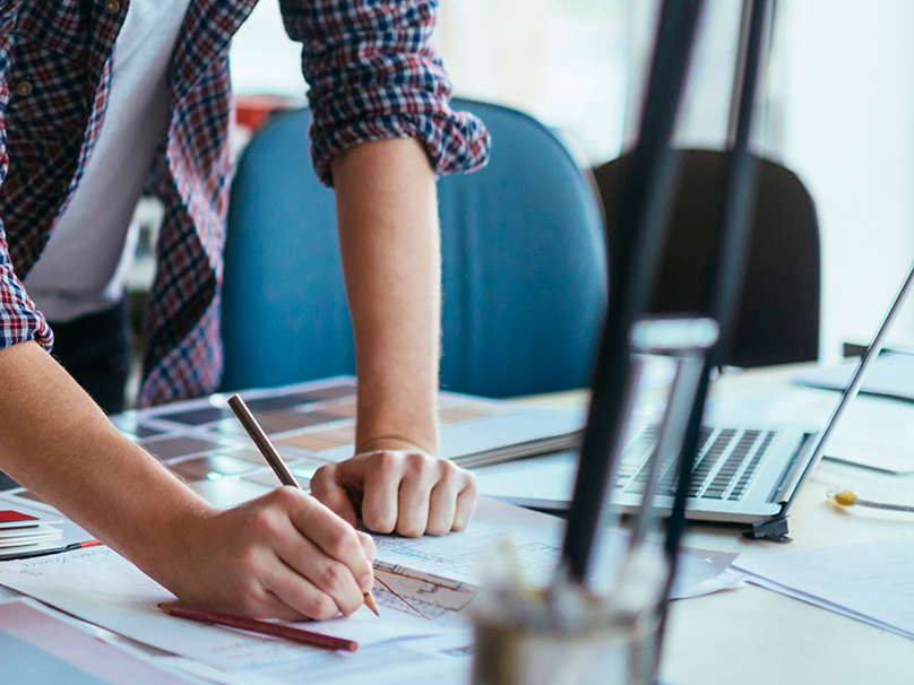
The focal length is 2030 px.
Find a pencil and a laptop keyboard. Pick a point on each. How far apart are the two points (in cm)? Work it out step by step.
Pencil: pixel (282, 469), depth ~ 125.2 cm
Laptop keyboard: pixel (708, 469), depth ~ 142.2 cm
Difference in the image plane ~ 30.7 cm
Depth difference = 142.2 - 125.2 = 17.0 cm
Straight-line distance = sqrt(difference in the image plane**2 + depth difference**2) = sqrt(30.7**2 + 17.0**2) = 35.1 cm
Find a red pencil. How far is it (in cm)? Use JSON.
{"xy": [260, 626], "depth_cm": 110.4}
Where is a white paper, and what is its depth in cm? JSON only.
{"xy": [143, 621], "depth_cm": 112.0}
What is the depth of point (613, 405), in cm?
79.5
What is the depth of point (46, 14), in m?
1.43
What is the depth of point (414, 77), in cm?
154.2
